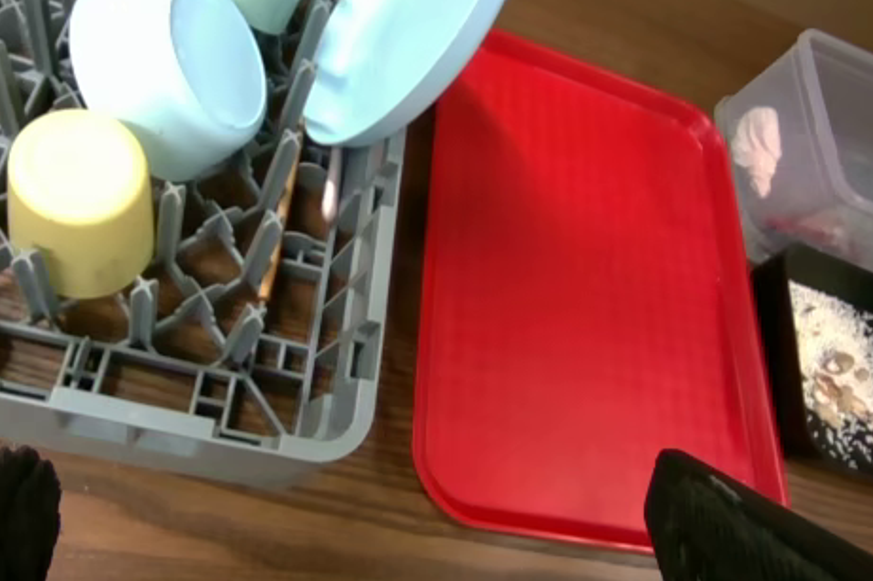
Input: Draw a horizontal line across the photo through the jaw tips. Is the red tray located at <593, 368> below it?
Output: Nope.
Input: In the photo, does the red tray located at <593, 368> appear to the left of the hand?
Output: Nope
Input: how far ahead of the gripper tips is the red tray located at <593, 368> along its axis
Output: Looks like 30.0 centimetres.
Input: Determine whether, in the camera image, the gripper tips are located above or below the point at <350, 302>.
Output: In the camera image, the gripper tips are below the point at <350, 302>.
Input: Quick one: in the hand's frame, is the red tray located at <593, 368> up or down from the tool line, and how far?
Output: Go 19.4 centimetres down.
